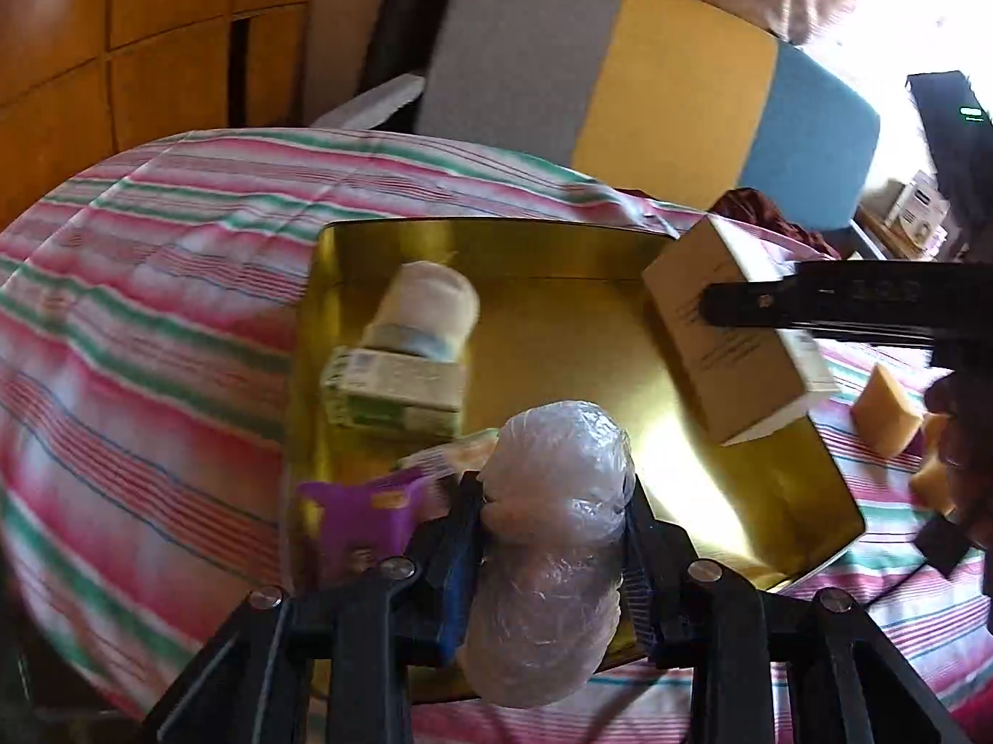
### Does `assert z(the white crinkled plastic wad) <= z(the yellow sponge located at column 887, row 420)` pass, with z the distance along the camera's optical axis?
Yes

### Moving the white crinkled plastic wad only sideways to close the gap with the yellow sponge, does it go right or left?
Right

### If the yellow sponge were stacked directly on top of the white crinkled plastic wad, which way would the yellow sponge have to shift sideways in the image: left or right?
Left

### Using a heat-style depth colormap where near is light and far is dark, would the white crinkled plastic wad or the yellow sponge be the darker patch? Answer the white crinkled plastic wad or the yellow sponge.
The yellow sponge

